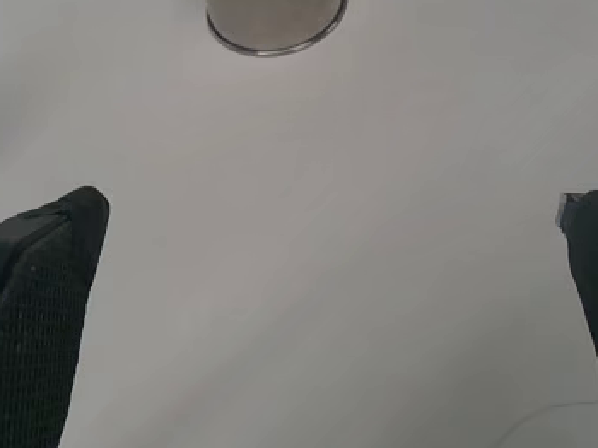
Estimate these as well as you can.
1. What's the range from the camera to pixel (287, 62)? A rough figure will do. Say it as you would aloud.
two hundred fifty-nine millimetres
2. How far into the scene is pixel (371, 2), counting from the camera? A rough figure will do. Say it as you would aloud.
two hundred sixty-seven millimetres
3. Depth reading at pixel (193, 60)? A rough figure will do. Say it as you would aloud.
two hundred sixty-seven millimetres
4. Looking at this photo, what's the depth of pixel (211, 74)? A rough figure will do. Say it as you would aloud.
two hundred sixty-two millimetres
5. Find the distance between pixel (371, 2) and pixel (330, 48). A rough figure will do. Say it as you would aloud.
twenty-eight millimetres
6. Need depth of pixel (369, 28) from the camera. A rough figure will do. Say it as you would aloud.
two hundred sixty millimetres
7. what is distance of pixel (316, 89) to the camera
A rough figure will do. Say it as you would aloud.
two hundred fifty millimetres
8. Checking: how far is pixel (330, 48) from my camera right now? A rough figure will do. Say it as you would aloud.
two hundred fifty-nine millimetres
